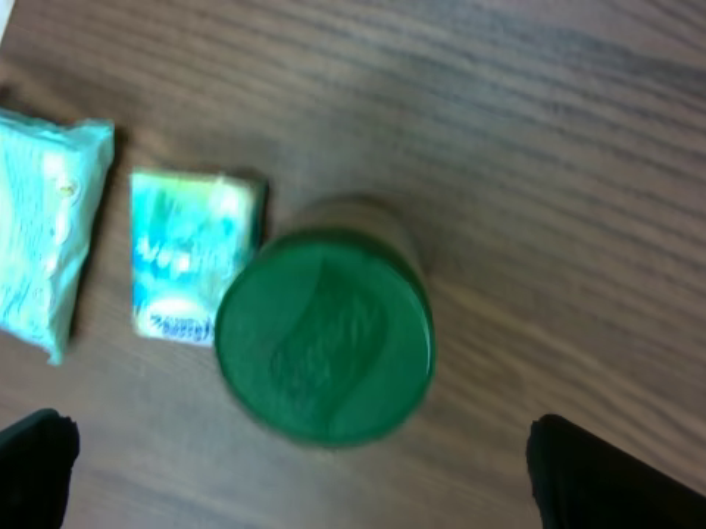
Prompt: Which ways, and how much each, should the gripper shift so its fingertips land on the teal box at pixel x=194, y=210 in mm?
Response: Left 47 millimeters, then up 10 millimeters, then forward 111 millimeters.

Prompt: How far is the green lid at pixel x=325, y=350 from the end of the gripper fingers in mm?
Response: 44 millimeters.

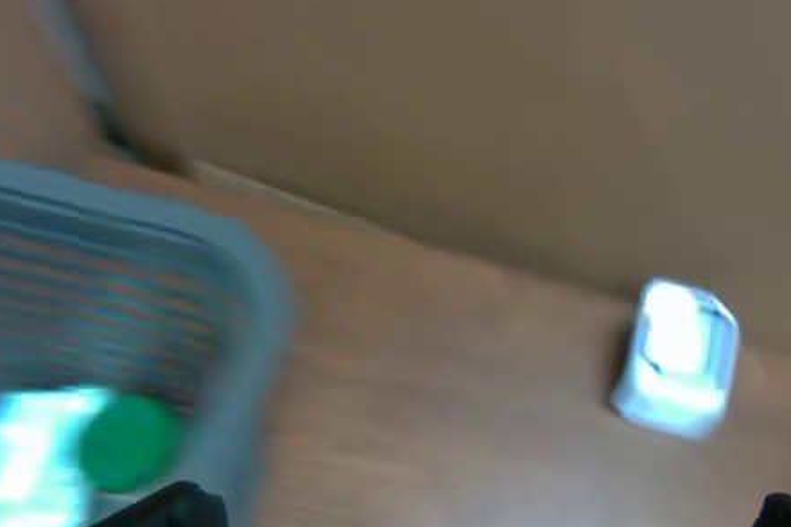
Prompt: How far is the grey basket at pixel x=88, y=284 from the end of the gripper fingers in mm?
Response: 362 millimeters.

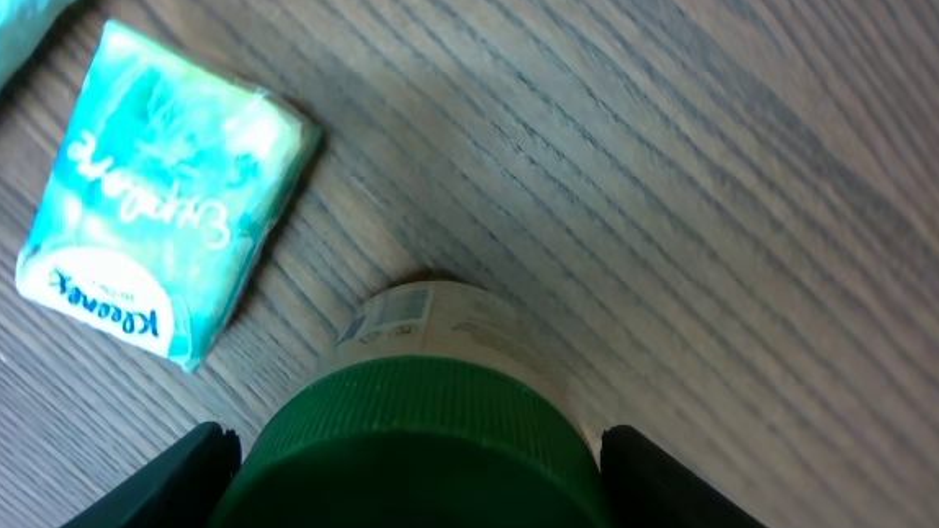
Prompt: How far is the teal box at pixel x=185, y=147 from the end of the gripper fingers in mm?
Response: 91 millimeters.

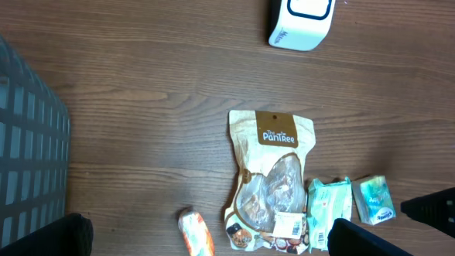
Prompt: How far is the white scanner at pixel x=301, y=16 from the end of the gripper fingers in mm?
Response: 405 millimeters.

